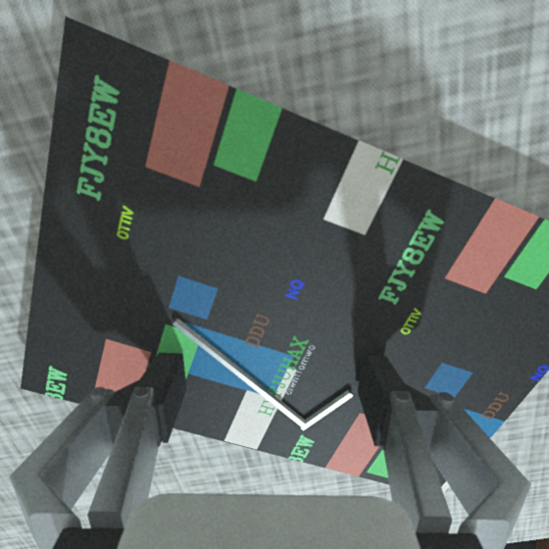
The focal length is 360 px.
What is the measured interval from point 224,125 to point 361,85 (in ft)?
0.166

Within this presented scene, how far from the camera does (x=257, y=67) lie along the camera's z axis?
4.79 inches

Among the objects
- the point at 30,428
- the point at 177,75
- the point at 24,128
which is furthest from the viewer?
the point at 30,428

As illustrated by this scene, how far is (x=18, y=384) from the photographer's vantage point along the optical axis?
0.176m

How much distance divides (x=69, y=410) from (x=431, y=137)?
0.209 m

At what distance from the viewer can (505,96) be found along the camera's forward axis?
0.414 feet

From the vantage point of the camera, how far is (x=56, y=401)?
0.180m

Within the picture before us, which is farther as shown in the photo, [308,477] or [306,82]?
[308,477]

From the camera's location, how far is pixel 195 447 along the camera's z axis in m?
0.195

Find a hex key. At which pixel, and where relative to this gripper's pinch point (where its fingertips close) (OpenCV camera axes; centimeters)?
(257, 385), offset (-0.6, 0.6, 0.1)

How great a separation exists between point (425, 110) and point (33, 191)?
0.150 meters

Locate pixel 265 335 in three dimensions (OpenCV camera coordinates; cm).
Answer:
(-0.4, 2.5, 14.6)

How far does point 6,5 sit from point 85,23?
0.025 meters

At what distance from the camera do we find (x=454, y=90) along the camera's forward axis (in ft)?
0.411

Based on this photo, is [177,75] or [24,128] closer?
[177,75]

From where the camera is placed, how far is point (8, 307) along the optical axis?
15.8 cm

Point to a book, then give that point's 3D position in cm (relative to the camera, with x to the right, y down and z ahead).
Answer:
[268,262], at (-0.2, -0.5, 13.3)

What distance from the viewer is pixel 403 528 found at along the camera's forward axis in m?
0.067

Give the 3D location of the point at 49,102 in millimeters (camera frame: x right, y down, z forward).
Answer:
(-79, -61, 125)
